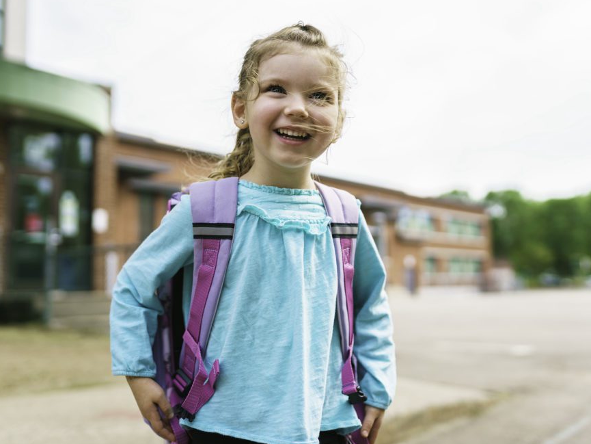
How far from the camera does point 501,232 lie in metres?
75.9

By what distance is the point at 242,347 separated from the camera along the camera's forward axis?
1.55 meters

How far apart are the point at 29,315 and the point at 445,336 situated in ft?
25.1

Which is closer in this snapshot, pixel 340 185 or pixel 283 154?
pixel 283 154

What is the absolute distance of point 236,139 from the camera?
2.02 meters

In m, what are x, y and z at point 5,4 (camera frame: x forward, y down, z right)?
(12.14, -4.52, -6.03)

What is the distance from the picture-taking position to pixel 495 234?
249ft

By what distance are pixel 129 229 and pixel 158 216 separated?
1222mm

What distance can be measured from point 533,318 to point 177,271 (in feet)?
49.2

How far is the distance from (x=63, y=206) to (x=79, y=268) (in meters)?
1.40

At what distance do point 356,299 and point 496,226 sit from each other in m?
79.0

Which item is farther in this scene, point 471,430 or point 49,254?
point 49,254

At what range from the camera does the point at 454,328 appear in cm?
1238

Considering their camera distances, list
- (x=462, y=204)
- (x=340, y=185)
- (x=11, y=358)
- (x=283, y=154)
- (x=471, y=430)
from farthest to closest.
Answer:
(x=462, y=204) → (x=340, y=185) → (x=11, y=358) → (x=471, y=430) → (x=283, y=154)

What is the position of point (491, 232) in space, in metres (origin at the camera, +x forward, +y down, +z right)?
(75.18, 1.35, 25.94)

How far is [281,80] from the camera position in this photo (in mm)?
1612

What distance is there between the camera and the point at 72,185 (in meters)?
13.0

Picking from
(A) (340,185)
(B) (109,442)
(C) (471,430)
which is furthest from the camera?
(A) (340,185)

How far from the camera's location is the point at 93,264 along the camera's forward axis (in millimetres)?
13015

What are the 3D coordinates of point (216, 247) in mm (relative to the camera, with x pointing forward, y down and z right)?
(1573, 69, -214)

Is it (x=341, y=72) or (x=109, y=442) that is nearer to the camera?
(x=341, y=72)

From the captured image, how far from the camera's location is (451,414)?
15.0ft

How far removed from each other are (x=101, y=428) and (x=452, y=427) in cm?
253
